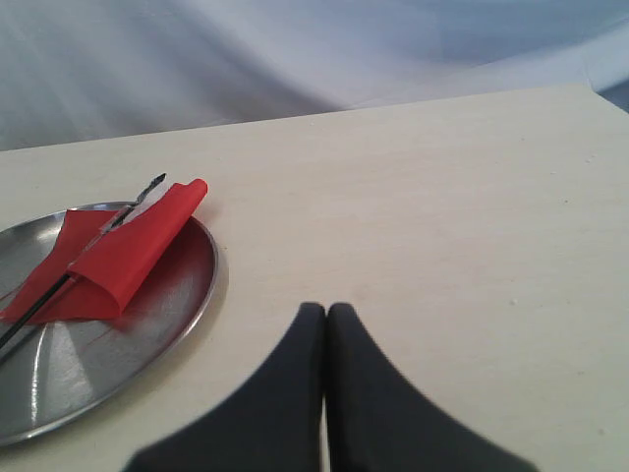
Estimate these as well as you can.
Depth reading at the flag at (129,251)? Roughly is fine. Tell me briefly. Approximately 37 cm.
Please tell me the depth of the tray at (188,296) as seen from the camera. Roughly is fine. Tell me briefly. Estimated at 36 cm.
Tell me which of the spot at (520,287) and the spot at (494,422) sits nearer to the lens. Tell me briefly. the spot at (494,422)
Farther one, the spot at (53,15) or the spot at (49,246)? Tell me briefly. Probably the spot at (53,15).
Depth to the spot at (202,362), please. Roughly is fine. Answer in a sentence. The spot at (202,362) sits about 31 cm away.
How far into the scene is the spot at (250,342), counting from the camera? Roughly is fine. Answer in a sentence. I'd say 32 cm.
